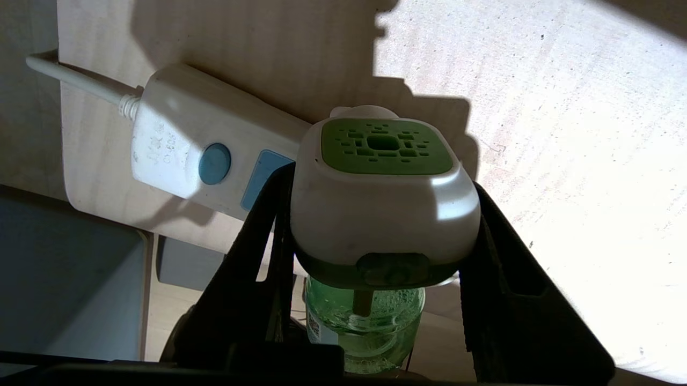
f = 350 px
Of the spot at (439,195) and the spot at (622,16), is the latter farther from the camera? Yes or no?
Yes
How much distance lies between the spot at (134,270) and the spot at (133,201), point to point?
1043 mm
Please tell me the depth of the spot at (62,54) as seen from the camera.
172 mm
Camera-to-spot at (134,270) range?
1083 mm
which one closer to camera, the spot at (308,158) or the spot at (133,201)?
The spot at (308,158)
